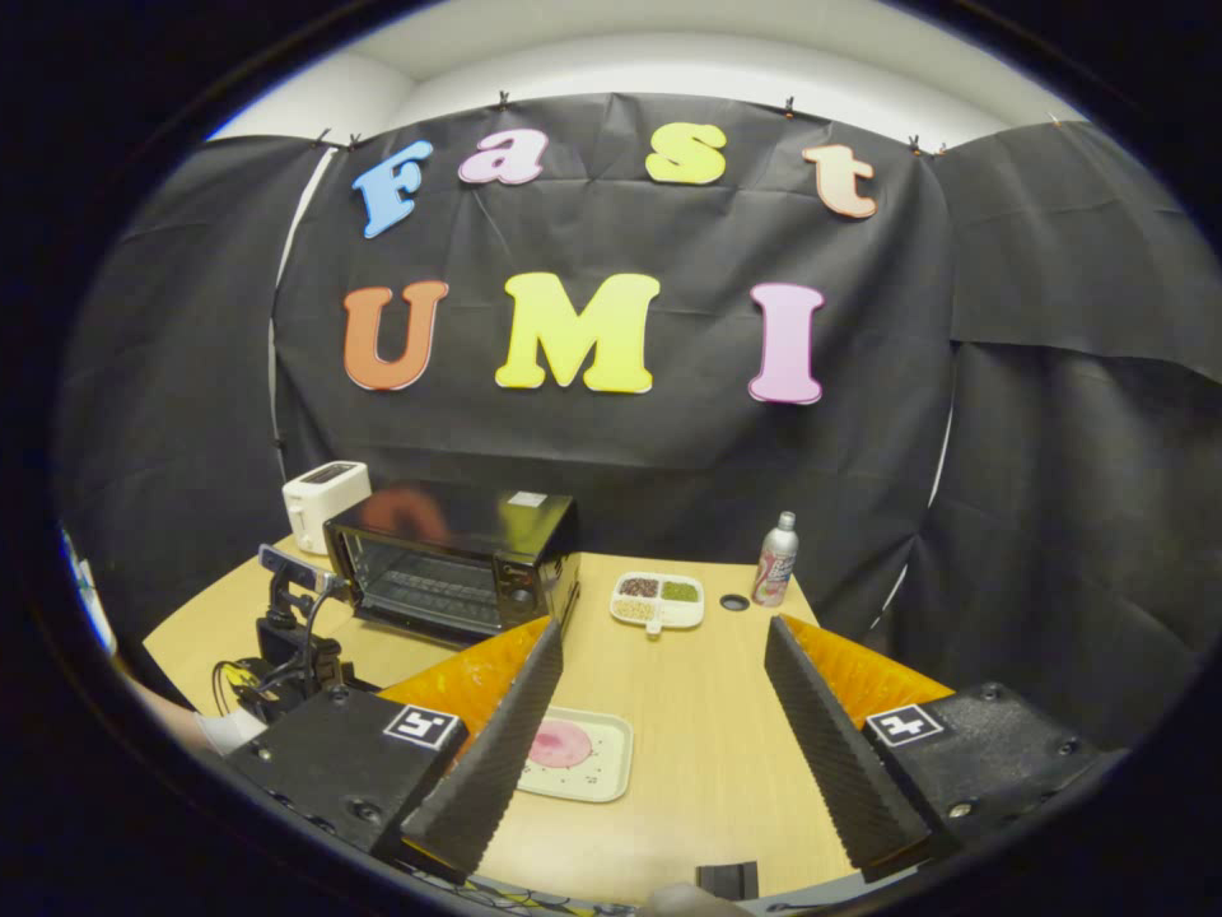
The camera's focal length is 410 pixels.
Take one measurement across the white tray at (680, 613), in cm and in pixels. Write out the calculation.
Actual size ≈ 15.6 cm
Opposite edges: (611, 597), (703, 604)
Apparent size = √((703 - 611)² + (604 - 597)²) = 92 px
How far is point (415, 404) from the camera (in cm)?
81.7
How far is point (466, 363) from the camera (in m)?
0.81
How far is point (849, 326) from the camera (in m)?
0.75
